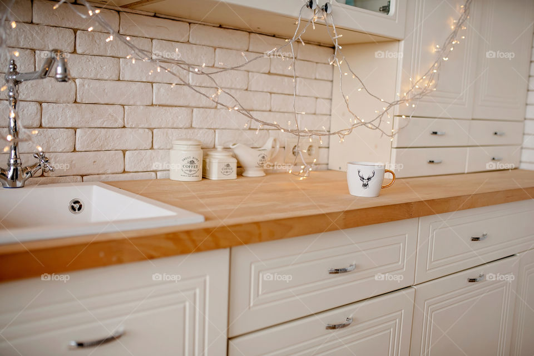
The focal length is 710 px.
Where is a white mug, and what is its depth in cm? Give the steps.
Position in the image: (366, 178)
Edge pixels: (346, 178), (394, 178)
Size in the image = 394 - 346 = 48 px
Real size ≈ 12.8 cm
Distance from the camera = focal length × real size / size in the image = 710 × 12.8 / 48 = 189.3 cm
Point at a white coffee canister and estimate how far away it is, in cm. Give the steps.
Position in the image: (186, 161)
Edge pixels: (185, 181), (186, 138)
Size in the image = √((186 - 185)² + (181 - 138)²) = 43 px
Real size ≈ 12.3 cm
Distance from the camera = focal length × real size / size in the image = 710 × 12.3 / 43 = 203.1 cm
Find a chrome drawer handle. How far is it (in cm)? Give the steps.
Position in the image: (97, 342)
Edge pixels: (69, 347), (123, 332)
Size in the image = √((123 - 69)² + (347 - 332)²) = 56 px
Real size ≈ 11.2 cm
Distance from the camera = focal length × real size / size in the image = 710 × 11.2 / 56 = 142.0 cm
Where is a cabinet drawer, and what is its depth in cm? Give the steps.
Position in the image: (310, 276)
Edge pixels: (230, 297), (414, 246)
Size in the image = √((414 - 230)² + (297 - 246)²) = 191 px
Real size ≈ 45.6 cm
Distance from the camera = focal length × real size / size in the image = 710 × 45.6 / 191 = 169.5 cm
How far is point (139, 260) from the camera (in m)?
1.42
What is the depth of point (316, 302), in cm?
170.9
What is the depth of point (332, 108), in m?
2.49
